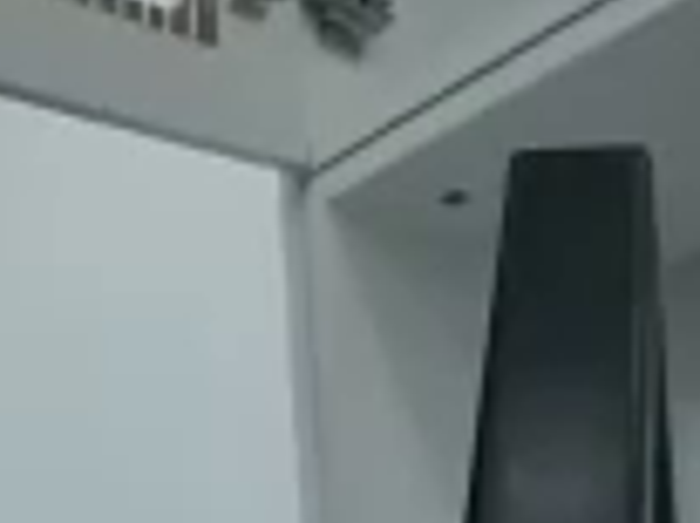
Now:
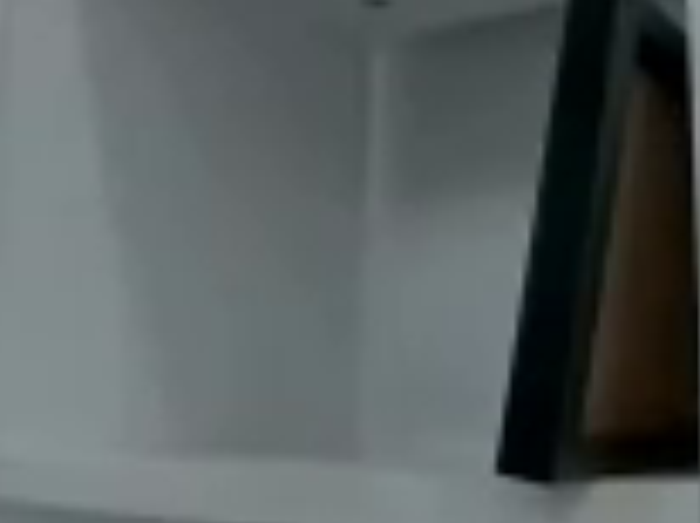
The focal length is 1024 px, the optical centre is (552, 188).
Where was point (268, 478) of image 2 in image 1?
out of view
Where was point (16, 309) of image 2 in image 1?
out of view
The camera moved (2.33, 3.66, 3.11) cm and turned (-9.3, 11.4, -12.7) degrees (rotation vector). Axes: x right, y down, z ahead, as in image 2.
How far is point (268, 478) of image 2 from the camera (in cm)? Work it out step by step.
Same point in image 1: out of view, so can't triangulate
Depth ≈ 26.9 cm
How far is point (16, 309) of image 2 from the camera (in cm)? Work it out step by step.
Same point in image 1: out of view, so can't triangulate
Depth ≈ 34.5 cm
